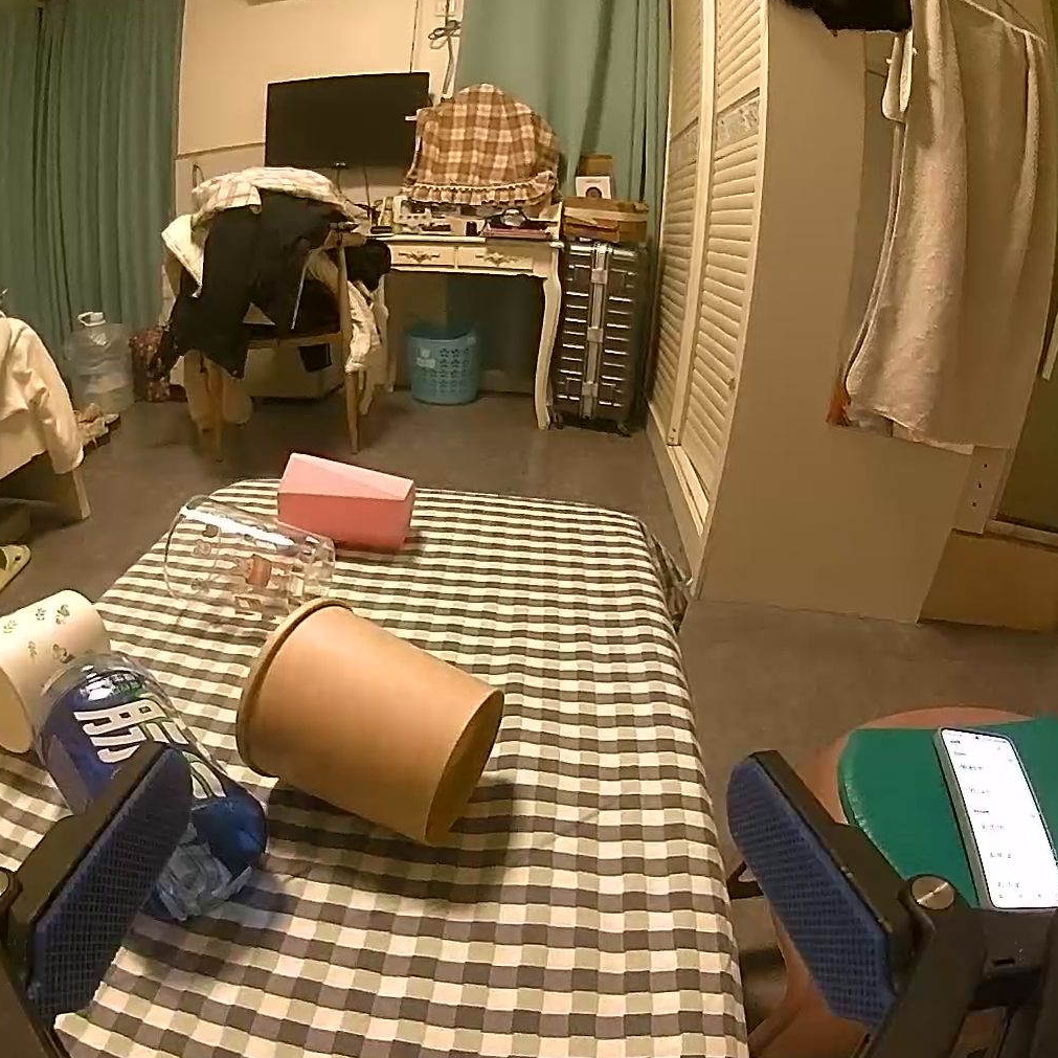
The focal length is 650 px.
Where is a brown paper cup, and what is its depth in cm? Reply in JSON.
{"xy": [349, 713], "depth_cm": 23.6}
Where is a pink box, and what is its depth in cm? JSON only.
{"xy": [355, 505], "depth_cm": 46.5}
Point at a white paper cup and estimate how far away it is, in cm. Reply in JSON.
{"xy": [5, 661], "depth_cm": 25.4}
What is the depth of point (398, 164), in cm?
231.4
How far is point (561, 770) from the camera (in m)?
0.296
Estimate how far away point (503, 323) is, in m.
2.529
